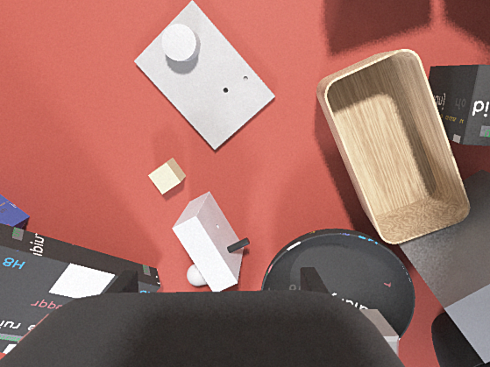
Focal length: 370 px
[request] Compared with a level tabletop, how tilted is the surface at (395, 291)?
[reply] 53 deg
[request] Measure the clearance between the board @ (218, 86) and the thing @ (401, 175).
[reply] 0.040 metres
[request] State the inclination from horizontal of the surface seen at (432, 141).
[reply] 90 deg
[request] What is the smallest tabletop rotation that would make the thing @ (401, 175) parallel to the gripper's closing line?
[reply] 66 deg
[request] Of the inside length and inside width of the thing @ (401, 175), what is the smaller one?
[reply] 0.074 metres
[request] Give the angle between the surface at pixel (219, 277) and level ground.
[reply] 0 deg
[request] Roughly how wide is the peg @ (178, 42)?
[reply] 0.032 metres
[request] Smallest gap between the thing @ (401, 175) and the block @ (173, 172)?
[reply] 0.157 metres
